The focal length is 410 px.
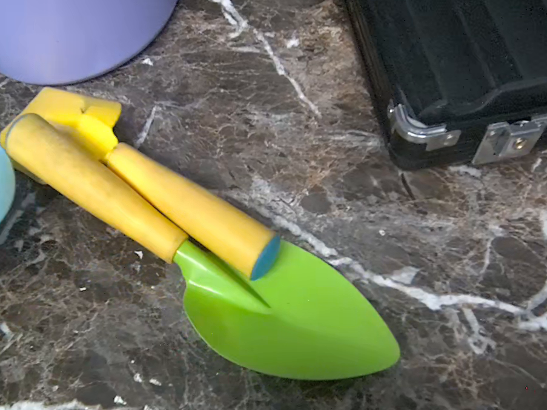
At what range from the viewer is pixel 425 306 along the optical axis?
0.201 m

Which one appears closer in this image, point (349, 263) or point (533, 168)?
point (349, 263)

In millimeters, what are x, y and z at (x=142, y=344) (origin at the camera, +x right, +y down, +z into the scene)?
(-68, 67, 195)

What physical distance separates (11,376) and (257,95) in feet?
0.689

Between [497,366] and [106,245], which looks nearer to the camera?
[497,366]

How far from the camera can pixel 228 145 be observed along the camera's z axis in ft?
0.843

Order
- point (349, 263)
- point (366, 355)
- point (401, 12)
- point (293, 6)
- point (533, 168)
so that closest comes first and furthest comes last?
point (366, 355)
point (349, 263)
point (533, 168)
point (401, 12)
point (293, 6)

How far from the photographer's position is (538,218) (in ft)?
0.730

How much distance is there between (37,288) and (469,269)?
9.02 inches

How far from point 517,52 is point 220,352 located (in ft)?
0.723

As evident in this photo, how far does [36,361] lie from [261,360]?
0.391ft

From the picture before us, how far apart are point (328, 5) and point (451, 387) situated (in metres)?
0.246

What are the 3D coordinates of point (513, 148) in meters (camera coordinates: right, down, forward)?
(0.114, -0.023, 0.215)

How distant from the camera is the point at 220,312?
196mm

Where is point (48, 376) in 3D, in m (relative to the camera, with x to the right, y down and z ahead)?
(-0.115, 0.082, 0.188)

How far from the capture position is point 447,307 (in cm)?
20.0

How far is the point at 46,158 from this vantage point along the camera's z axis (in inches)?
8.36

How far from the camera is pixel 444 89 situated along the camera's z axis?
24.4 centimetres

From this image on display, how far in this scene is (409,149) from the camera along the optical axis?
0.218 m

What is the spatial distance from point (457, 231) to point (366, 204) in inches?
1.83

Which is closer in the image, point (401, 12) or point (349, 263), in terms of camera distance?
point (349, 263)

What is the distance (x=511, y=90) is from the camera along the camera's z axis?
0.208 metres

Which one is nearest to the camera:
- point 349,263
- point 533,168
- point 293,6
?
point 349,263
